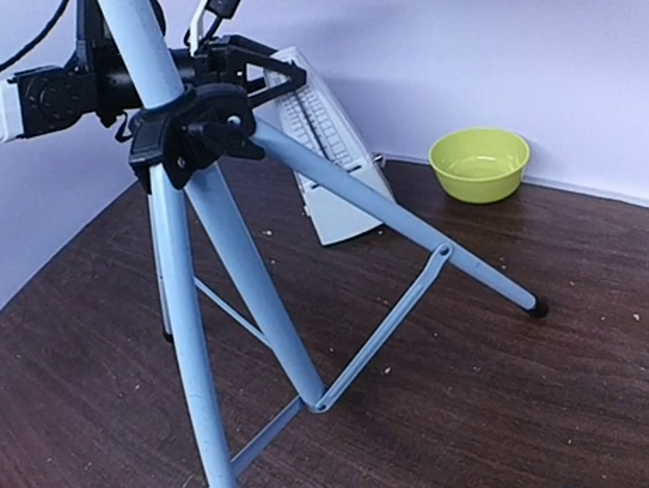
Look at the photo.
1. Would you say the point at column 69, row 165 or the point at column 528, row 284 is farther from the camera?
Looks like the point at column 69, row 165.
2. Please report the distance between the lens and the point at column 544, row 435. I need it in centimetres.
Somewhere near 30.3 cm.
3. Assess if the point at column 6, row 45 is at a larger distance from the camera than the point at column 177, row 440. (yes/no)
yes
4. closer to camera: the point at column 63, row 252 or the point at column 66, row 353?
Looks like the point at column 66, row 353.
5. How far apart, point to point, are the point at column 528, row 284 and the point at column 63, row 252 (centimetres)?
About 66.7 cm, straight-line.
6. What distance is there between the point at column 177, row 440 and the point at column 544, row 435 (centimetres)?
It comes to 30.4 cm.
